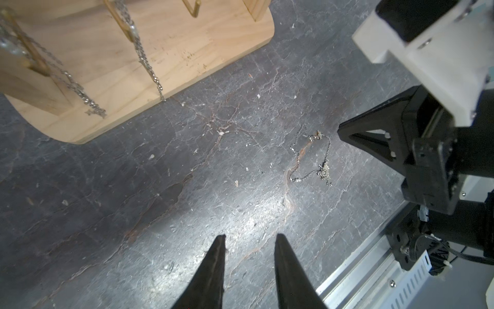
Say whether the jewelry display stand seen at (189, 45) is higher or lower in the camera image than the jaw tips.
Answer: In the camera image, the jewelry display stand seen at (189, 45) appears higher than the jaw tips.
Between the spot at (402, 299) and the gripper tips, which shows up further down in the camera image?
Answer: In the camera image, the spot at (402, 299) appears further down.
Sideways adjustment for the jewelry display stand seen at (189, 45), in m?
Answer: About 0.061 metres to the left.
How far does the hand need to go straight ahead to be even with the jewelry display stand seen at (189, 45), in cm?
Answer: Around 14.0 centimetres forward.
